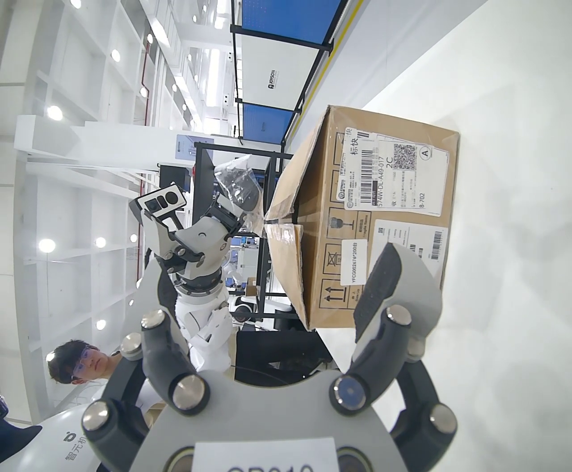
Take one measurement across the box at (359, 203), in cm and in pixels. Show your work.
True span ≈ 23.4 cm
Edges: (343, 327), (372, 113)
Span in the image = √((372 - 343)² + (327 - 113)²) = 216 px
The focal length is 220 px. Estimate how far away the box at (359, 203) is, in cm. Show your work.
Depth = focal length × true span / span in the image = 220 × 23.4 / 216 = 23.8 cm
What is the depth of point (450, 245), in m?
0.247
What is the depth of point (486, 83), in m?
0.203
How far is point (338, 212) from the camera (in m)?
0.228
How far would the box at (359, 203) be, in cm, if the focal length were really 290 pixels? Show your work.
Depth = focal length × true span / span in the image = 290 × 23.4 / 216 = 31.4 cm
